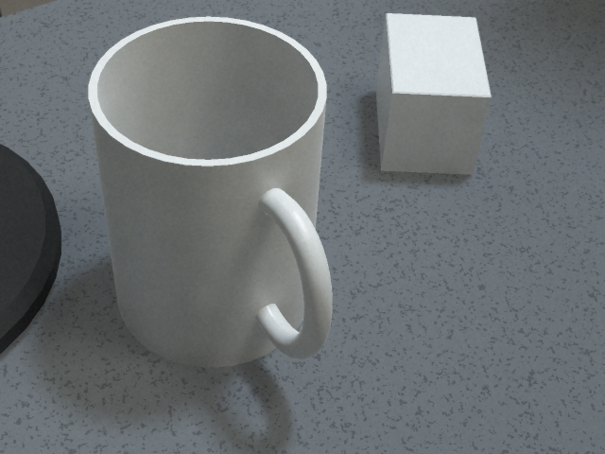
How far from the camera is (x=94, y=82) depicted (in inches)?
13.31

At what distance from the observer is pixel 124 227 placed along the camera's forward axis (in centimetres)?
35.0

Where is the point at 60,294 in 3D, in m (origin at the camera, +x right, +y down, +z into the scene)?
(-0.104, 0.029, 0.414)

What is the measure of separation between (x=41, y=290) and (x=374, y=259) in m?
0.146

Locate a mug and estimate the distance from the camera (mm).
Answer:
(216,214), 328 mm

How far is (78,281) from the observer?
1.377 ft

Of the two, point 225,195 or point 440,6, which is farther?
point 440,6

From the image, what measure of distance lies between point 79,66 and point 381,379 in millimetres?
249

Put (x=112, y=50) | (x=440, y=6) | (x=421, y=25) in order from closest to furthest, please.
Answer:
(x=112, y=50)
(x=421, y=25)
(x=440, y=6)

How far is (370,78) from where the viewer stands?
528mm

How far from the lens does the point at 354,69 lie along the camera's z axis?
0.533 m

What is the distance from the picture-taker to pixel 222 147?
0.413m

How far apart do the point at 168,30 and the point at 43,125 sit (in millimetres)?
149

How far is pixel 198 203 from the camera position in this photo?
32.4 cm

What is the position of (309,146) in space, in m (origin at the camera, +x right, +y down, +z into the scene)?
(0.002, -0.028, 0.333)

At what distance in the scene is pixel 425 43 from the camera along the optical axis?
46.8 centimetres

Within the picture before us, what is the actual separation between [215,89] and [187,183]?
8.4 cm

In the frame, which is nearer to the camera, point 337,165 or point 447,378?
point 447,378
